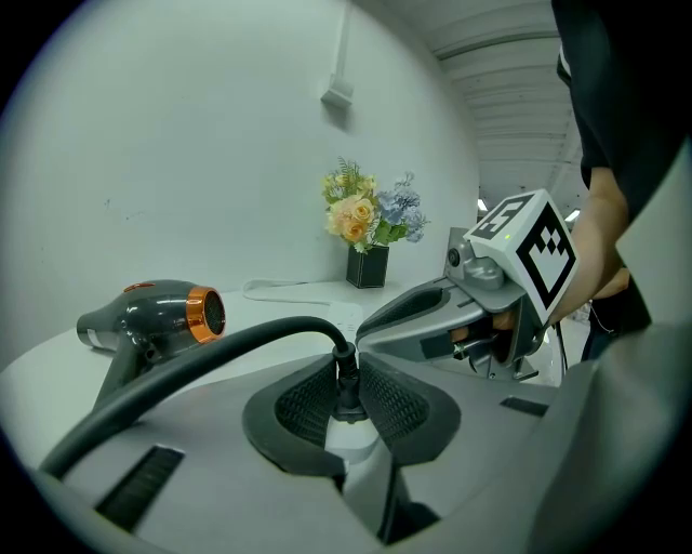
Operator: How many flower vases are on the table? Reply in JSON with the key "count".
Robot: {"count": 1}
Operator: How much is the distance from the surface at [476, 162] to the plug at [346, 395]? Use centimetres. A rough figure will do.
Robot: 254 cm
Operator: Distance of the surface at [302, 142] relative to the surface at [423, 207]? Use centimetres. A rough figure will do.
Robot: 67 cm
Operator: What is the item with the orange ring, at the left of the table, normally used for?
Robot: It is used to dry hair by blowing warm air.
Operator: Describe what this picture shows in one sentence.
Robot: A gripper holds the end of a black cable over a white table with a hair dryer and a vase of flowers, while a person at the right handles another gripper with a black-and-white marker cube on it.
